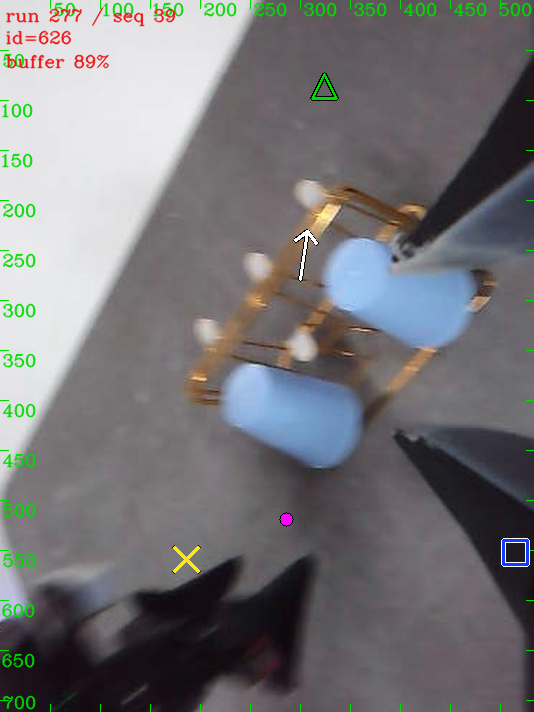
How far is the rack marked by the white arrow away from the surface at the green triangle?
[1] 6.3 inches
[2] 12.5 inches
[2] 12.5 inches
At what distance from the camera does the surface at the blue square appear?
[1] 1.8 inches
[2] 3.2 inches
[2] 3.2 inches
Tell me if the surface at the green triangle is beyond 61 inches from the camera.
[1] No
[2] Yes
[1] No
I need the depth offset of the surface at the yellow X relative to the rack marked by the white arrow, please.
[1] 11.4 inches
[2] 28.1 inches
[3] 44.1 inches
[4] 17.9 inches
[1] 11.4 inches
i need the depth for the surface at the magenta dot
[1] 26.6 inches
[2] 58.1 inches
[1] 26.6 inches
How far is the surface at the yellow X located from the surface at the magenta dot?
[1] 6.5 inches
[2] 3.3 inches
[1] 6.5 inches
